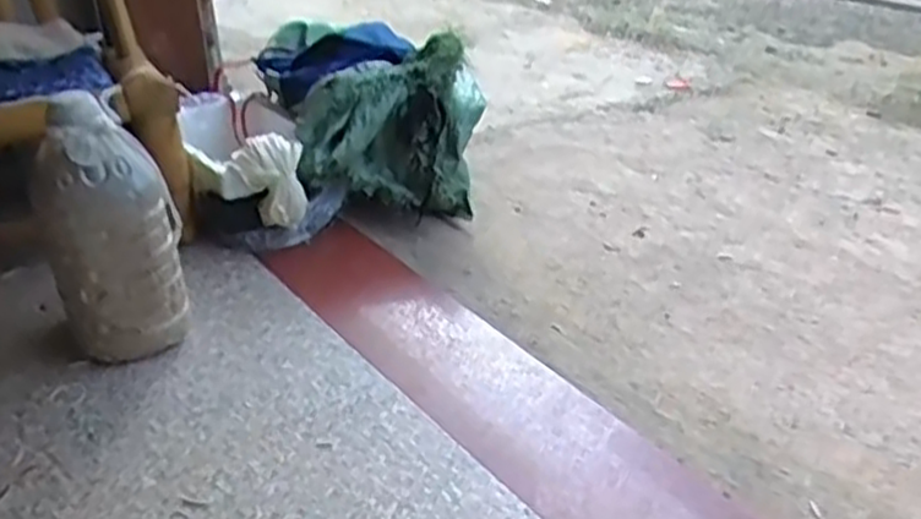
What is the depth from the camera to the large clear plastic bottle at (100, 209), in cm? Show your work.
Edges: (65, 91), (148, 355)
Actual size parallel to the image plane ≈ 42.5 cm
Size in pixels = √((148 - 65)² + (355 - 91)²) = 277 px
Focal length ≈ 860 px
Distance from the camera = focal length · actual size / size in pixels = 860 · 42.5 / 277 = 131.9 cm
